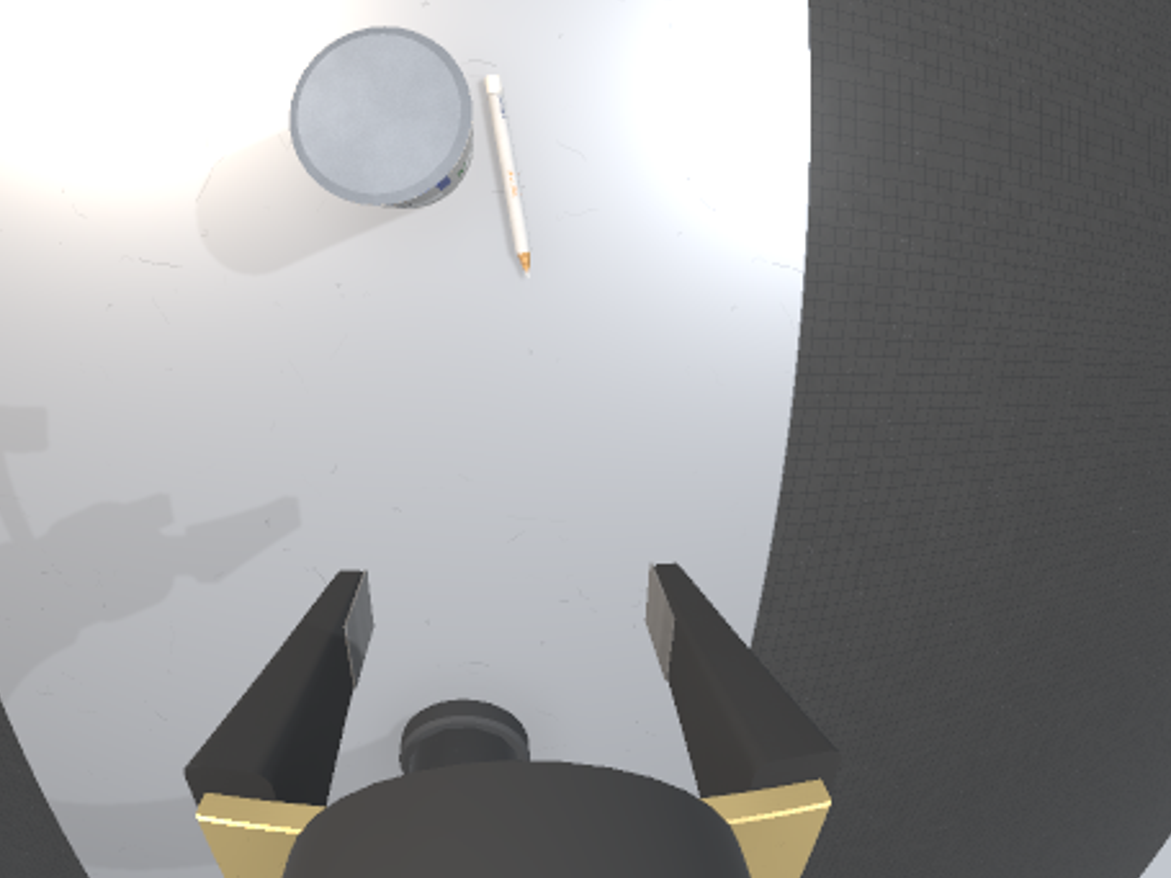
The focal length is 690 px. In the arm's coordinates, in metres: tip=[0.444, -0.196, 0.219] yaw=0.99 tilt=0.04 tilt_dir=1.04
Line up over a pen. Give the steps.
Pen: at (508, 171)
Where the gripper would land: (490, 387)
Gap right in the picture: about 0.012 m
Gap up in the picture: about 0.115 m
Picture right, in the arm's axes = (cos(yaw), sin(yaw)) = (cos(0.99), sin(0.99)) = (0.549, 0.836)
Picture up, in the arm's axes = (-sin(yaw), cos(yaw)) = (-0.836, 0.549)
Move = gap right * picture right + gap up * picture up = 0.012 * (0.549, 0.836) + 0.115 * (-0.836, 0.549) = (-0.090, 0.073) m
Target = tip + move = (0.444, -0.196) + (-0.090, 0.073) = (0.354, -0.123) m
Length of the move = sqrt((-0.090)^2 + 0.073^2) = 0.116 m
Lined up to begin with (within 0.02 m)? 0.116 >= 0.02, so no
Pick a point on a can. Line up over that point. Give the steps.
Can: at (384, 119)
Where the gripper would land: (490, 387)
Gap right in the picture: about -0.036 m
Gap up in the picture: about 0.128 m
Picture right, in the arm's axes = (cos(yaw), sin(yaw)) = (cos(0.99), sin(0.99)) = (0.549, 0.836)
Picture up, in the arm's axes = (-sin(yaw), cos(yaw)) = (-0.836, 0.549)
Move = gap right * picture right + gap up * picture up = -0.036 * (0.549, 0.836) + 0.128 * (-0.836, 0.549) = (-0.127, 0.040) m
Target = tip + move = (0.444, -0.196) + (-0.127, 0.040) = (0.317, -0.156) m
Length of the move = sqrt((-0.127)^2 + 0.040^2) = 0.133 m
Lined up to begin with (within 0.02 m)? 0.133 >= 0.02, so no
